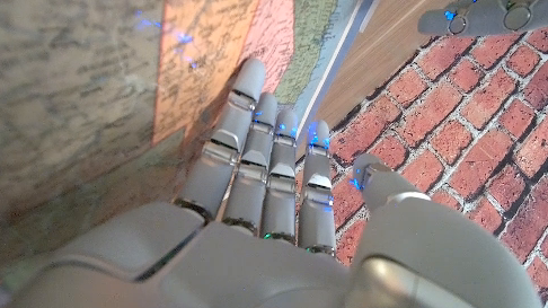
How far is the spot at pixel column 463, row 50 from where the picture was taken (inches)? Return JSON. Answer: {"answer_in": 22.4}
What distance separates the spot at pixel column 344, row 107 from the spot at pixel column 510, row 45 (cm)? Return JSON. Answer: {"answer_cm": 48.7}
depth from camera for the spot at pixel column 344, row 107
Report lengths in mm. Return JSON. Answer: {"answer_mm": 459}
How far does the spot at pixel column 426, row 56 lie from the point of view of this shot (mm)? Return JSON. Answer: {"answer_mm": 559}
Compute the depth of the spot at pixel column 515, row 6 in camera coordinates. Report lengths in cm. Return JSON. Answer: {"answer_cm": 14.8}
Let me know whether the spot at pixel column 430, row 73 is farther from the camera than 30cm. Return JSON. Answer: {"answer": true}
